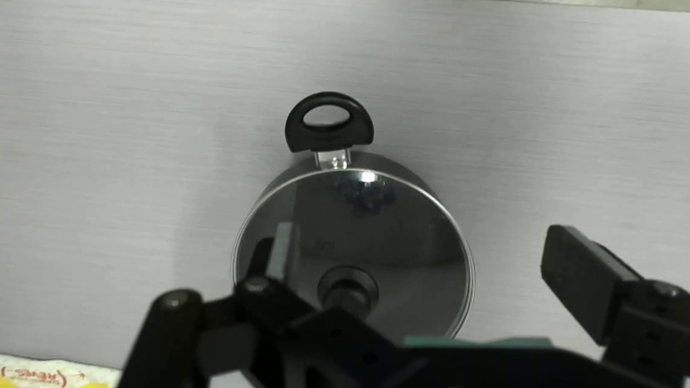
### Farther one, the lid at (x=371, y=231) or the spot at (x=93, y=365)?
the spot at (x=93, y=365)

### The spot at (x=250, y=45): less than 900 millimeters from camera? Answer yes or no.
yes

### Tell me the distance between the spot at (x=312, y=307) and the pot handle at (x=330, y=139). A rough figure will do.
319 millimeters

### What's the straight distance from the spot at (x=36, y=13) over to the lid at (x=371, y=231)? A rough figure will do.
450 millimeters

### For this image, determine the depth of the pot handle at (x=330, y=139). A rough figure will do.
415 millimeters

